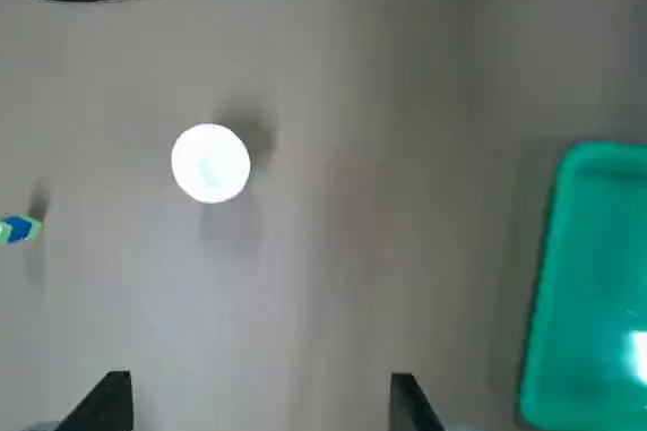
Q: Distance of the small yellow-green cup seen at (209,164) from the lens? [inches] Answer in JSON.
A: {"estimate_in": 17}
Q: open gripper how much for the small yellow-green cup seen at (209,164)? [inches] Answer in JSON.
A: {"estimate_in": 3}
